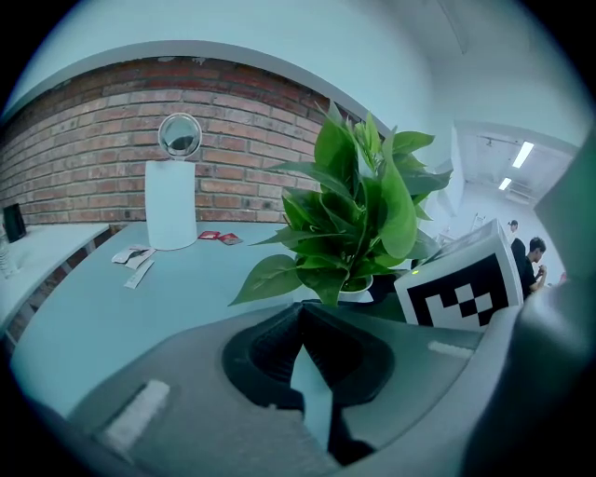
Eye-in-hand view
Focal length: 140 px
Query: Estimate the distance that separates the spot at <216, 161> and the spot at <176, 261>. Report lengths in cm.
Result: 39.4 cm.
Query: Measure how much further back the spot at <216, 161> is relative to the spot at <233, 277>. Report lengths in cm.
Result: 19.6 cm.
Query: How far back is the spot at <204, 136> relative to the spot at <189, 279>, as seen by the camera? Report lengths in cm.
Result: 17.5 cm.
